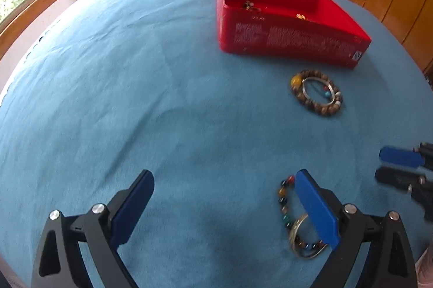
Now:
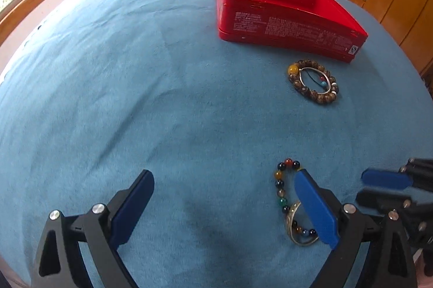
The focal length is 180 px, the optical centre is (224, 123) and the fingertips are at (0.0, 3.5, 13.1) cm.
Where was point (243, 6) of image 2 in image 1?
[243, 17]
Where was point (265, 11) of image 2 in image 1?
[266, 21]
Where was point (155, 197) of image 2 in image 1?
[160, 216]
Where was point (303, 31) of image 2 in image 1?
[306, 40]
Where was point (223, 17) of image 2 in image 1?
[223, 29]
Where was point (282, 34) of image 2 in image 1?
[284, 44]
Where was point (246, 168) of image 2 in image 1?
[249, 186]
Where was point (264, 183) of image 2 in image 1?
[267, 201]
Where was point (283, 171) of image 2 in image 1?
[286, 188]
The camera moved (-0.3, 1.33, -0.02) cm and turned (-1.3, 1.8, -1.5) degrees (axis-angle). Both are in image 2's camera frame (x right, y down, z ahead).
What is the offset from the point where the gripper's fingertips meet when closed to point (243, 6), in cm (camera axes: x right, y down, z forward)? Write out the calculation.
Match in image 1: (243, 17)
Lens distortion: too large to triangulate
Estimated depth ~ 18.6 cm
Right of the camera ~ 2.3 cm
Down from the camera ~ -14.4 cm
From the fingertips = (right, down, depth) - fingertips = (2.3, -14.4, 18.6) - (0.0, 3.5, 13.1) = (2.3, -17.9, 5.5) cm
Between the fingers? no
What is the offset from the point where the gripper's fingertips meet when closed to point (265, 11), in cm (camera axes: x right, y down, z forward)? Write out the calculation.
Match in image 1: (266, 21)
Lens distortion: too large to triangulate
Estimated depth ~ 19.0 cm
Right of the camera ~ 5.2 cm
Down from the camera ~ -14.2 cm
From the fingertips = (right, down, depth) - fingertips = (5.2, -14.2, 19.0) - (0.0, 3.5, 13.1) = (5.2, -17.7, 5.9) cm
Between the fingers? no
